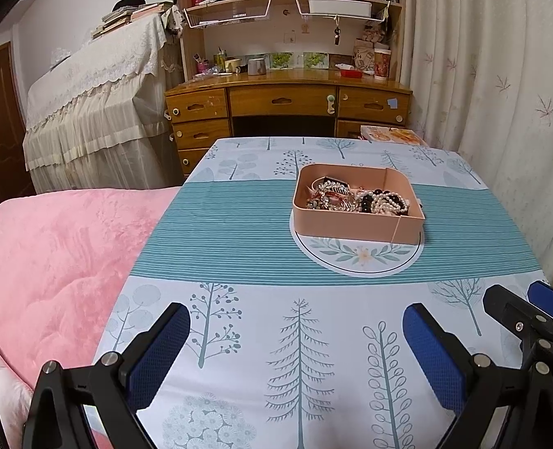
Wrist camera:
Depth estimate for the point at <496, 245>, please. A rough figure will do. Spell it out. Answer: Thirty centimetres
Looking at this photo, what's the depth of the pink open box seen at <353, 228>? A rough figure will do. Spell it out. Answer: Thirty-two centimetres
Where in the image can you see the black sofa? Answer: Not visible
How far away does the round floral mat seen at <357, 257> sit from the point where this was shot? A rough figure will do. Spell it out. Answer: Thirty-one centimetres
